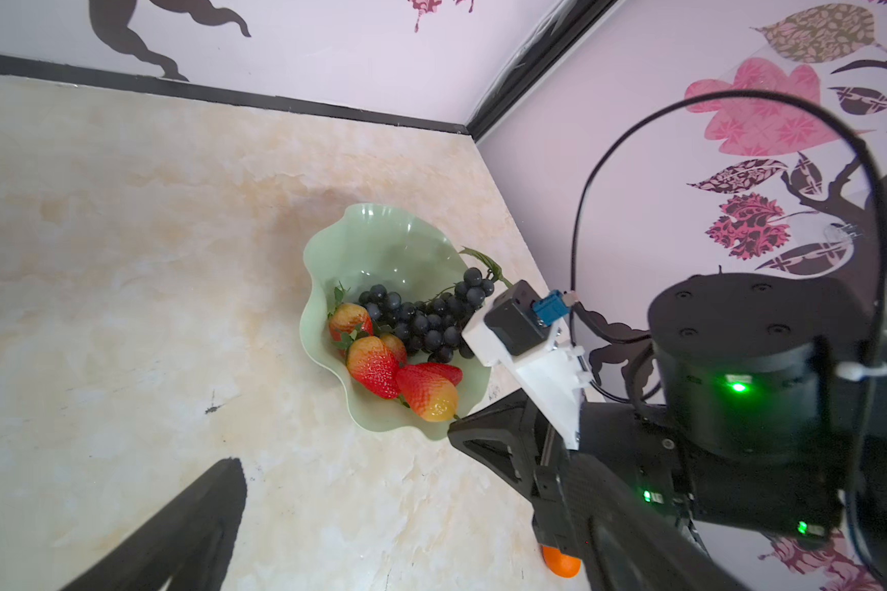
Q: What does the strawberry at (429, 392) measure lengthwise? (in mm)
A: 59 millimetres
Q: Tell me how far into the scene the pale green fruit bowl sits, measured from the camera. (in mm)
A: 394 millimetres
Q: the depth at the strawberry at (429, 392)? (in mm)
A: 287 millimetres
